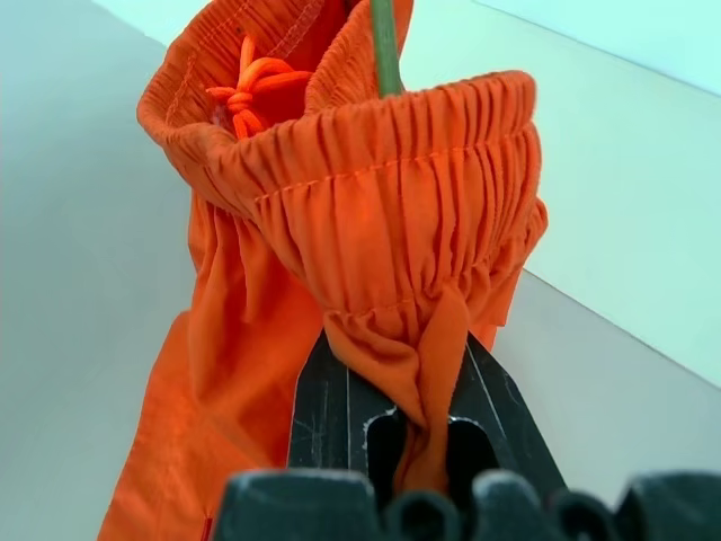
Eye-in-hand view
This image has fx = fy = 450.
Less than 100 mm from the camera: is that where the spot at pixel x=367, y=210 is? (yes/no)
yes

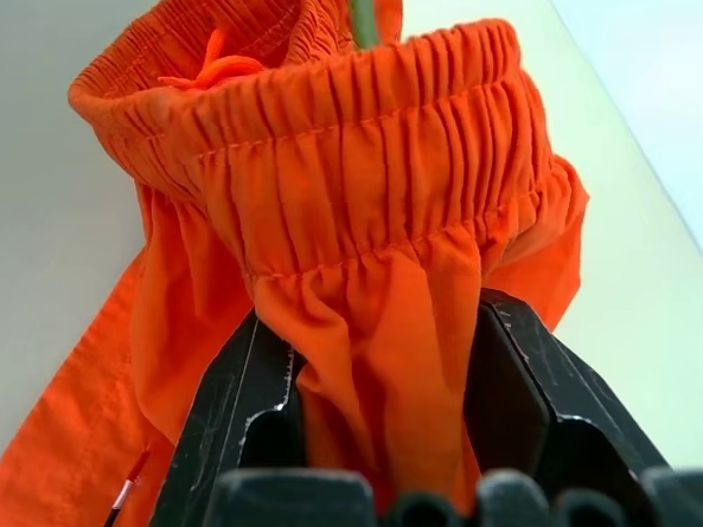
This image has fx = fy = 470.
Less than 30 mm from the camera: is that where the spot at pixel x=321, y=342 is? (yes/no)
no

